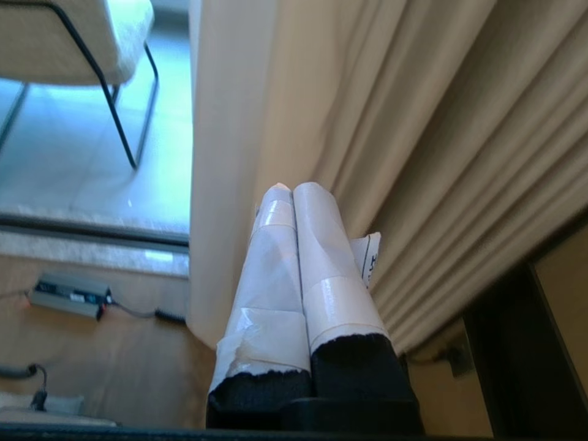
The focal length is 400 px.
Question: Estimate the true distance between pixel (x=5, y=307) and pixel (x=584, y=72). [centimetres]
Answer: 144.3 cm

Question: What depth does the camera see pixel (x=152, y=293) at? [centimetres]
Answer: 124.8 cm

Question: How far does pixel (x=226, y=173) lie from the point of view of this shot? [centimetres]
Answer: 61.1 cm

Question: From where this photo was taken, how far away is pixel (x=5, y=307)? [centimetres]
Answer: 111.9 cm

